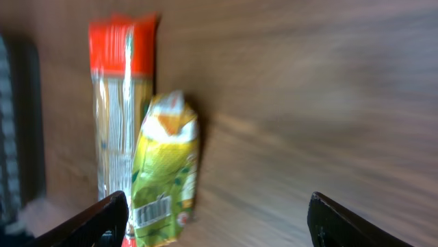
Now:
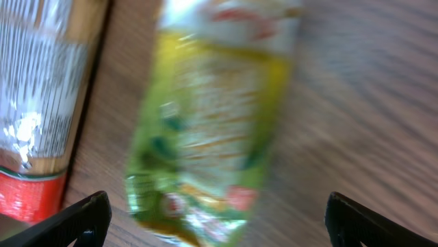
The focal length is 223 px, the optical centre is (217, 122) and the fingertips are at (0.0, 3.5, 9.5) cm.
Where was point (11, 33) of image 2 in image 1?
[113, 158]
